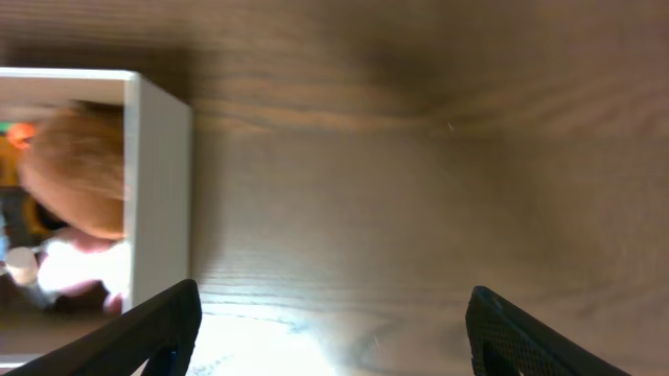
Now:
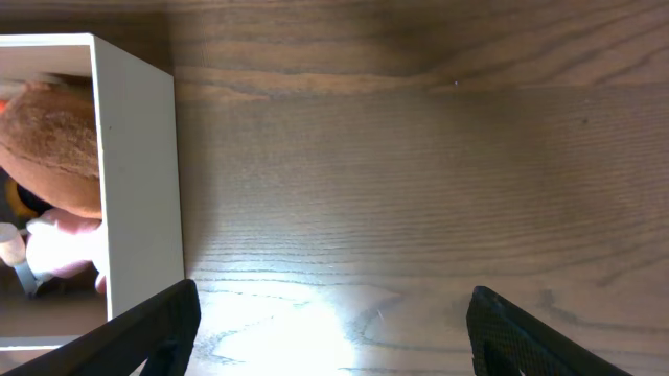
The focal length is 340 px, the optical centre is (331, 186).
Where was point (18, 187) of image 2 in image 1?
[37, 207]
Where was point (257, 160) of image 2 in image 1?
[265, 188]
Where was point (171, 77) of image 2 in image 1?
[191, 109]
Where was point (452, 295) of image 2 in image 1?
[444, 323]
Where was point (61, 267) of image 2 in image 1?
[70, 286]
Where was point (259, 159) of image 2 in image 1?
[267, 188]
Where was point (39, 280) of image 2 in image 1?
[46, 299]
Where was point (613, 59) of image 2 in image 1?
[587, 111]
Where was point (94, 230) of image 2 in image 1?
[106, 250]
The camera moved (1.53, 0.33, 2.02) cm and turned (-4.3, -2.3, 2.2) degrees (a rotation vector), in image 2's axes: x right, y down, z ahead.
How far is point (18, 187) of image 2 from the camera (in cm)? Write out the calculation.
Same point in image 1: (37, 207)
Lens distortion: small
Corrected for the turn = (37, 207) rotated by (4.3, 2.3, -2.2) degrees = (61, 192)
Shift in x = 61 - 18 = 43 px
Pixels from centre = 61 - 331 = -270 px
Depth = (focal length × move right - pixels from centre × move ahead) / shift = (340 × 1.53 - (-270) × 2.02) / 43 = (520.2 - (-545.4)) / 43 = 1065.6 / 43 = 24.8 cm
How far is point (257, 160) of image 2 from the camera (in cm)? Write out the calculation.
Same point in image 1: (265, 188)
Lens distortion: small
Corrected for the turn = (265, 188) rotated by (4.3, 2.3, -2.2) degrees = (279, 165)
Shift in x = 279 - 257 = 22 px
Pixels from centre = 279 - 331 = -52 px
Depth = (focal length × move right - pixels from centre × move ahead) / shift = (340 × 1.53 - (-52) × 2.02) / 22 = (520.2 - (-105.04)) / 22 = 625.24 / 22 = 28.4 cm
